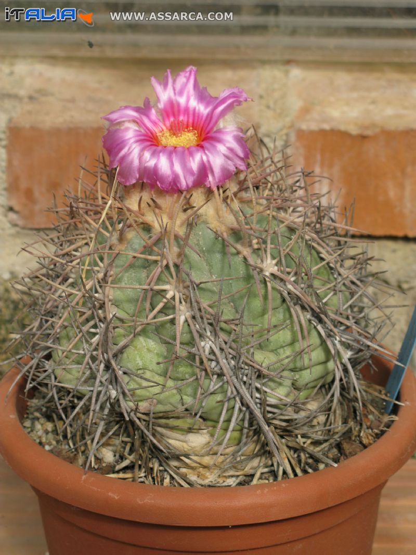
the flower center at x=178, y=136 z-depth: 43 centimetres
range to the red brick at x=47, y=167: 60 centimetres
greater camera distance (the spot at x=251, y=326, the spot at x=170, y=21): The spot at x=170, y=21
